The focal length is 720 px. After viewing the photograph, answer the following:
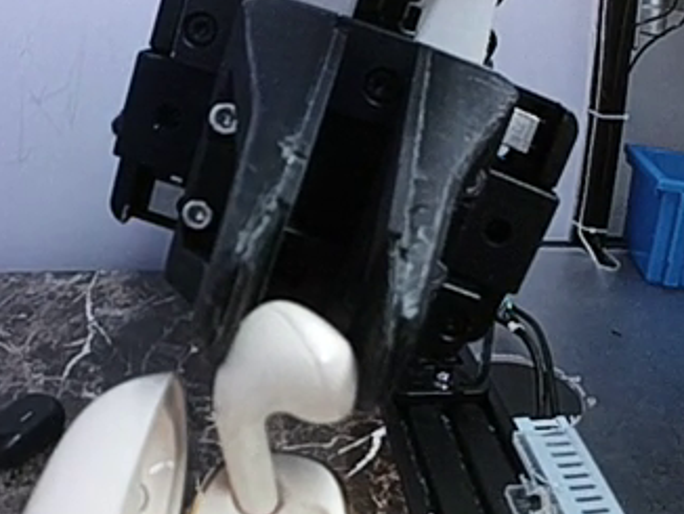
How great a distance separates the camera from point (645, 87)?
934mm

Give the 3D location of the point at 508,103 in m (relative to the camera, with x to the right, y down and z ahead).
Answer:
(0.032, -0.029, 0.134)

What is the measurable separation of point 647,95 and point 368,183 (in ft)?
2.996

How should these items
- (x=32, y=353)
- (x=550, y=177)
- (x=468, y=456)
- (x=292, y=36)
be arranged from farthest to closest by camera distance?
(x=32, y=353) → (x=468, y=456) → (x=550, y=177) → (x=292, y=36)

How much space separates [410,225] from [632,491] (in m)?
0.374

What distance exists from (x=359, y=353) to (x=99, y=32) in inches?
26.03

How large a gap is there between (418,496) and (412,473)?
21 millimetres

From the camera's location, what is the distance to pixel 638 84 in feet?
3.066

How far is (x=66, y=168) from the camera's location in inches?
27.83

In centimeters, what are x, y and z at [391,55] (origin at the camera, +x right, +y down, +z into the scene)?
(1.1, -4.1, 14.5)

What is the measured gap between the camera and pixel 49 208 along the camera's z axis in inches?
28.31

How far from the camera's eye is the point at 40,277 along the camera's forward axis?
25.59 inches

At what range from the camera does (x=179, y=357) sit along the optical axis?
52.3 centimetres

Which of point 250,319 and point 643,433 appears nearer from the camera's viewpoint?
point 250,319

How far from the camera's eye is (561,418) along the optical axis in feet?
1.560

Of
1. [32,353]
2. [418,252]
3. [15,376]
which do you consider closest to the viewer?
[418,252]

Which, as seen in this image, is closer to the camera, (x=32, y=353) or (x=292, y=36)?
(x=292, y=36)

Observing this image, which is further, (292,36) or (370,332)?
(292,36)

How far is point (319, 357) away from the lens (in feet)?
0.289

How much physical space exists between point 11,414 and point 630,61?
672 millimetres

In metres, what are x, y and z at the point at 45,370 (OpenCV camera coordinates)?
(-0.218, 0.082, 0.494)

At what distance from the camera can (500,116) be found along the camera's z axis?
0.130m

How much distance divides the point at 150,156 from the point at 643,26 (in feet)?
2.256
